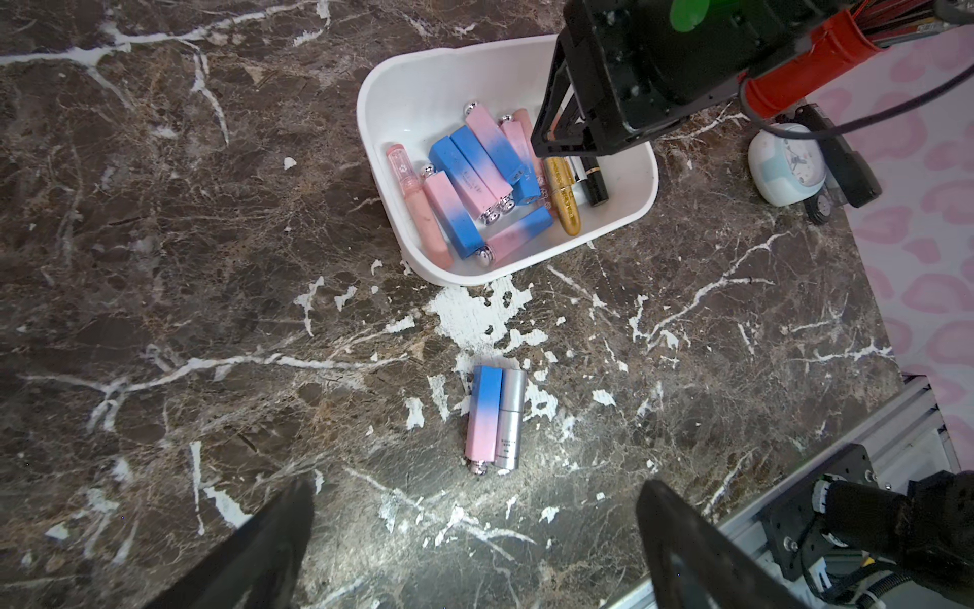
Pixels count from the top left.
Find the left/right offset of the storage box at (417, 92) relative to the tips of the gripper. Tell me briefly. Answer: Something like 2 inches to the left.
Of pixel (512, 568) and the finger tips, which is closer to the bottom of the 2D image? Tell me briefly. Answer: Pixel (512, 568) is closer to the bottom edge than the finger tips.
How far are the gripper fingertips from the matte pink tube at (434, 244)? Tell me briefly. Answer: 8 inches.
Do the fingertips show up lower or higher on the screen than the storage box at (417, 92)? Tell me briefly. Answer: In the picture, the fingertips appear lower than the storage box at (417, 92).
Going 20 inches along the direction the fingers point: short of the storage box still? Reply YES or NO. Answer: NO
